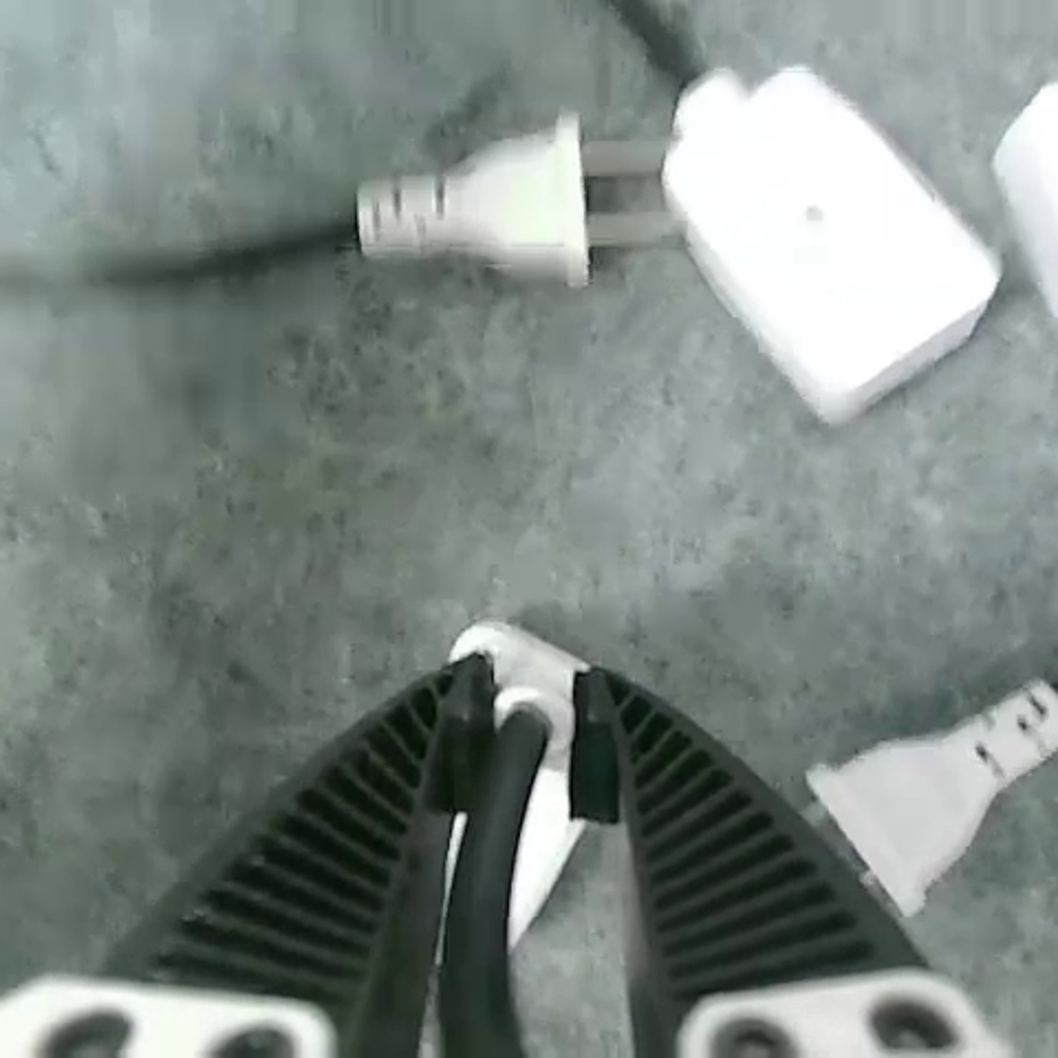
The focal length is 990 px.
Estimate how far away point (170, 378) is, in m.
0.176
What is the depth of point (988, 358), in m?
0.166
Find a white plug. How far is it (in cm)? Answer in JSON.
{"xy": [825, 241], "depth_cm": 14.8}
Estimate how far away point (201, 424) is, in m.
0.175
